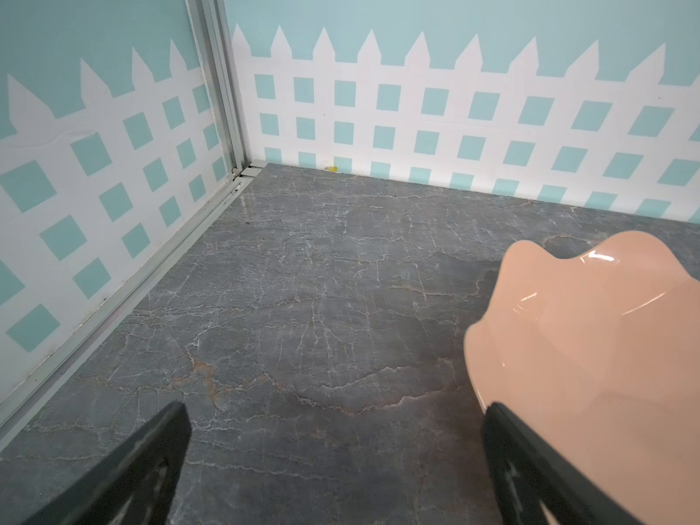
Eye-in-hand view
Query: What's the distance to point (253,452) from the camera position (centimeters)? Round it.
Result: approx. 18 centimeters
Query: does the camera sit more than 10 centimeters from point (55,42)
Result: yes
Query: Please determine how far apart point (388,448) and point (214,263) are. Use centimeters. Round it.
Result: approx. 22 centimeters
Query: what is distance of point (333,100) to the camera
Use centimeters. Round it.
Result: approx. 41 centimeters
